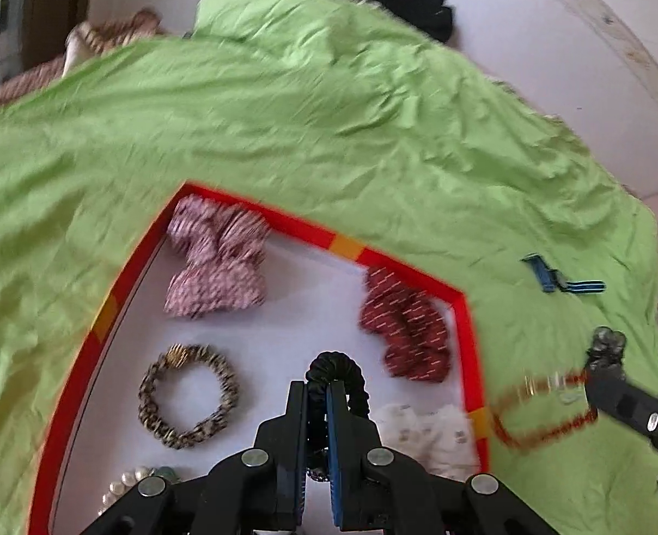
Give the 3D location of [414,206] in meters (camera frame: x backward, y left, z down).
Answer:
(-0.395, -0.103, -0.075)

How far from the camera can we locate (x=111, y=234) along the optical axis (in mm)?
209

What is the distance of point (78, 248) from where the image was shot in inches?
7.51

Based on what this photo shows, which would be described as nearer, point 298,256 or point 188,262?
point 188,262

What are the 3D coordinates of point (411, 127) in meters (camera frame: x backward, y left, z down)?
(-0.478, -0.127, -0.219)

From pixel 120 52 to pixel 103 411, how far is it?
1.523ft

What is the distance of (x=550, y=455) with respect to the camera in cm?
25.0

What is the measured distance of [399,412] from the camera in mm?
180

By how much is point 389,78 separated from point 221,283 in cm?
43.7

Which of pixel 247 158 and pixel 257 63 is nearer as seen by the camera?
pixel 247 158

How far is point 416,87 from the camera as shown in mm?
455

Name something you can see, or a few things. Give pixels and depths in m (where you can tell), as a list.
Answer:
- maroon scrunchie [405, 338]: 0.217 m
- red-rimmed white tray [103, 322]: 0.155 m
- black coiled hair tie [340, 376]

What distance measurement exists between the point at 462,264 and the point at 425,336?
0.541 ft

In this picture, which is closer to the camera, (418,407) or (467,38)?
(418,407)

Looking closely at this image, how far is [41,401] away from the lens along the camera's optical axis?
0.408 feet

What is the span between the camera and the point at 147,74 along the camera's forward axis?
345mm

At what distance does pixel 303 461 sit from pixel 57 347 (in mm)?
173

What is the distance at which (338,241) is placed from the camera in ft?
0.888
